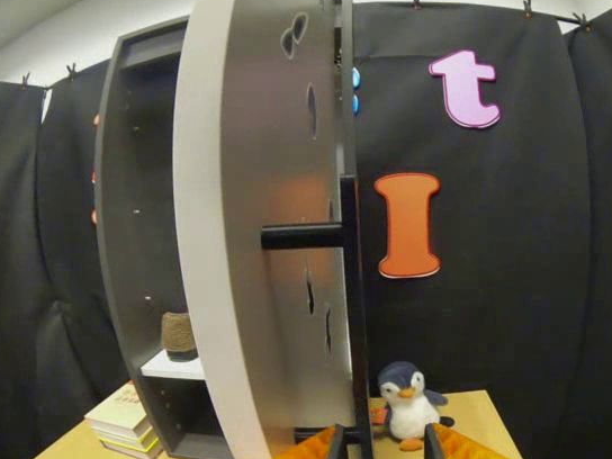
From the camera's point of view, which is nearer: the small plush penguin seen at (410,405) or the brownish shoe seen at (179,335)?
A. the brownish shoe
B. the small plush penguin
A
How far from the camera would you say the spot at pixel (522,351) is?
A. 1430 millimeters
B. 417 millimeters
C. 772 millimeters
C
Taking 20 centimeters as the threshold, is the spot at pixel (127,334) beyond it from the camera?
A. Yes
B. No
A
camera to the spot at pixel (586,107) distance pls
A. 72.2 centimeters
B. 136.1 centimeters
A
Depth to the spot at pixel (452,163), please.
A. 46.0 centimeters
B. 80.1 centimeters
B
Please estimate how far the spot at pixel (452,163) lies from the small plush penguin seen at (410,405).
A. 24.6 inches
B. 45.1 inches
A
